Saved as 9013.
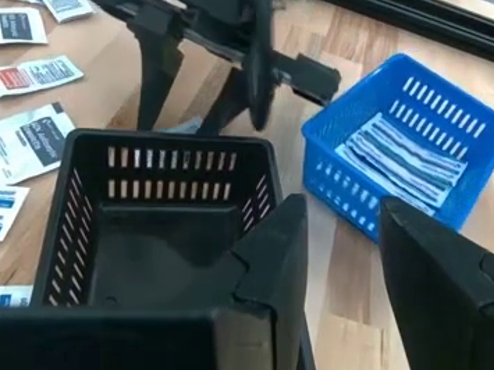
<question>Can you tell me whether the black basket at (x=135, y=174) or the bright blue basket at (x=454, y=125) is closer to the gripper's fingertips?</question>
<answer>The black basket</answer>
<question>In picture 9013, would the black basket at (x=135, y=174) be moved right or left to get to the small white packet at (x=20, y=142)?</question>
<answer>Left</answer>
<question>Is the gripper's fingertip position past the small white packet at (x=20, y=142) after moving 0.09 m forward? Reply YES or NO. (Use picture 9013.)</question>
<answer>NO</answer>
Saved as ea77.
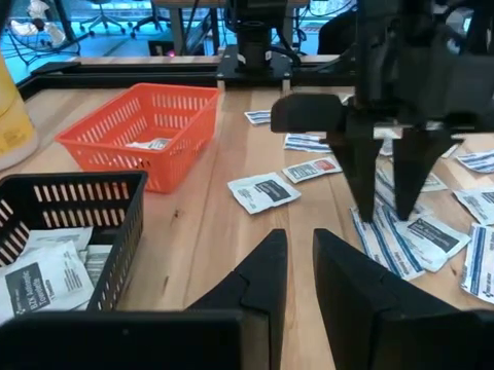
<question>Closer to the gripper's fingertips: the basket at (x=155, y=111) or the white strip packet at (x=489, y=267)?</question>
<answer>The white strip packet</answer>
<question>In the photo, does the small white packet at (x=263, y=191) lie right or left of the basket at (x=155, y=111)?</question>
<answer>Right</answer>
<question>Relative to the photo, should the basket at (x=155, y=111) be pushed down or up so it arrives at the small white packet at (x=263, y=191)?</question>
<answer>Down</answer>
